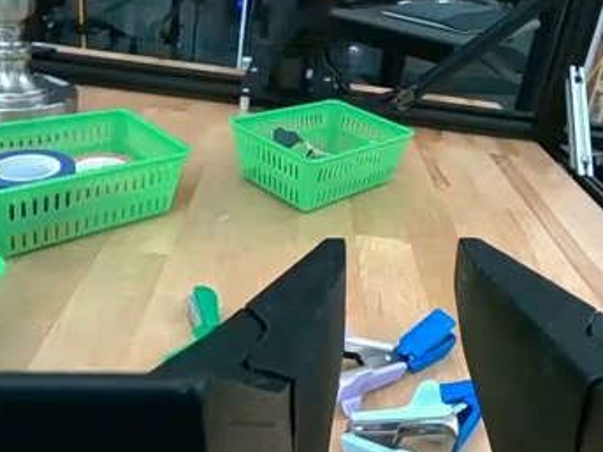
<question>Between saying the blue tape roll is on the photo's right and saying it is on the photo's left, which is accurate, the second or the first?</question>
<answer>the second</answer>
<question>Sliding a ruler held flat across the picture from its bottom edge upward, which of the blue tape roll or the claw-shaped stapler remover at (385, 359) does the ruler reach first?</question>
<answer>the claw-shaped stapler remover</answer>
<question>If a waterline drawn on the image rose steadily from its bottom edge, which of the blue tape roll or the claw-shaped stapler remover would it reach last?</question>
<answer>the blue tape roll</answer>
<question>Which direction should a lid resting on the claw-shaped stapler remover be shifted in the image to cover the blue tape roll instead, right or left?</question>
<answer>left</answer>
